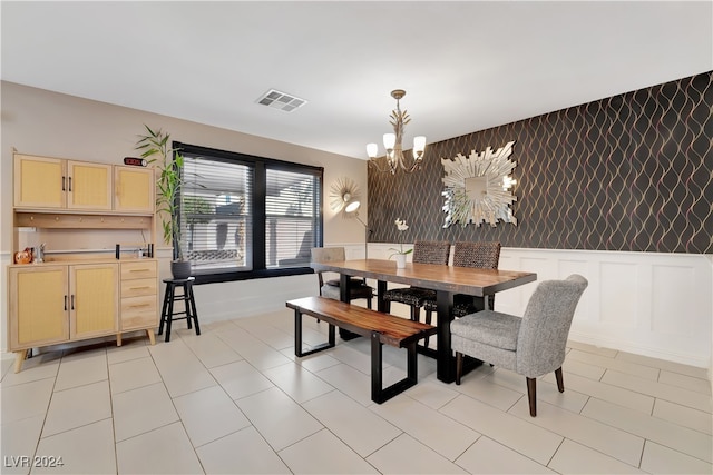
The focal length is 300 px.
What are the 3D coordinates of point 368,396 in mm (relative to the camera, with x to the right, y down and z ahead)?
(83, 1132, 2145)

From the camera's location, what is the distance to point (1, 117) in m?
2.75

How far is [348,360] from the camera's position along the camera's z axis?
2746mm

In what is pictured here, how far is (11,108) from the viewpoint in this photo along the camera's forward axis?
2.78 meters

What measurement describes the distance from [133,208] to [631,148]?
16.5 feet

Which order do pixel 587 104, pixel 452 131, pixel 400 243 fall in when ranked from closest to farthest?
pixel 587 104, pixel 452 131, pixel 400 243

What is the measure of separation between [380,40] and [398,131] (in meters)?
0.87

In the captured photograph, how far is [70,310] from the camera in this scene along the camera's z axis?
2.73 m

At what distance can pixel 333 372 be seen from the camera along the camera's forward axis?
8.28ft

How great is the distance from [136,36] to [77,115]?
158 cm

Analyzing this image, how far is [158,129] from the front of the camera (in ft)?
11.6

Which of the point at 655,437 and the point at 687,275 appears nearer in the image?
the point at 655,437

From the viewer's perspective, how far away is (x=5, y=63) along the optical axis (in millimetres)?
2469

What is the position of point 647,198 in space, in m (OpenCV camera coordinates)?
(2.79, -0.37, 2.89)

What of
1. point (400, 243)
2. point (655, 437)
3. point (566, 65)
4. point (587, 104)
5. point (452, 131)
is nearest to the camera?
point (655, 437)

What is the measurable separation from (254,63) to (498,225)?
3.34 m

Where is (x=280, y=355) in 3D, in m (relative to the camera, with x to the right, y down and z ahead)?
(-0.72, 1.12, 2.86)

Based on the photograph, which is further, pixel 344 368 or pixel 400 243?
pixel 400 243

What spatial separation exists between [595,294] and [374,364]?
2652mm

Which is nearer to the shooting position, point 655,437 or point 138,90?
point 655,437

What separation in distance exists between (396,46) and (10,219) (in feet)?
12.2

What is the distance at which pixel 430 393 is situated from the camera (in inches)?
86.5

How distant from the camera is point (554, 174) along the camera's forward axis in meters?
3.48
